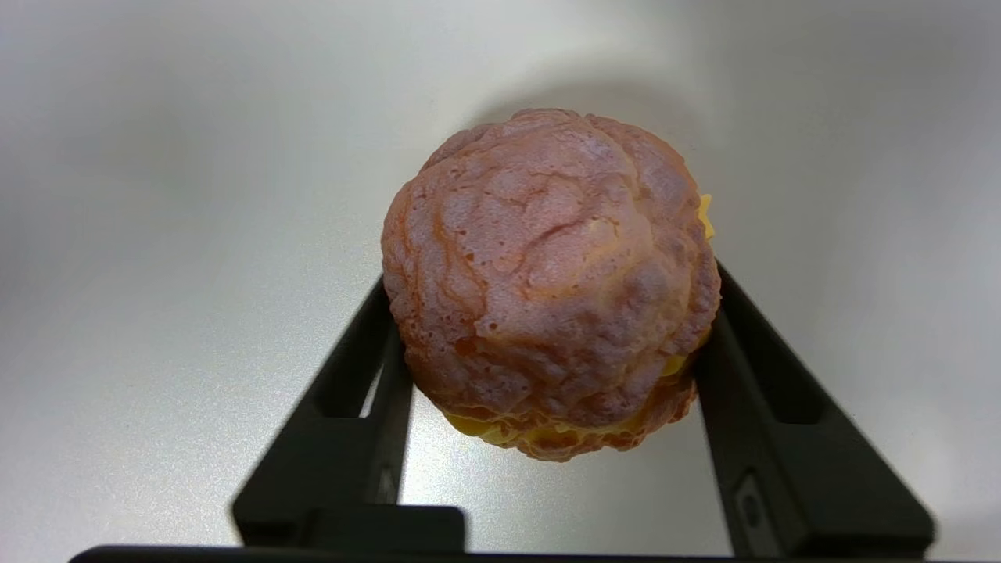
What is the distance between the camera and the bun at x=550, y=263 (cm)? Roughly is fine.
Estimated at 8 cm.
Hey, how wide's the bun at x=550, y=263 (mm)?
Roughly 61 mm.
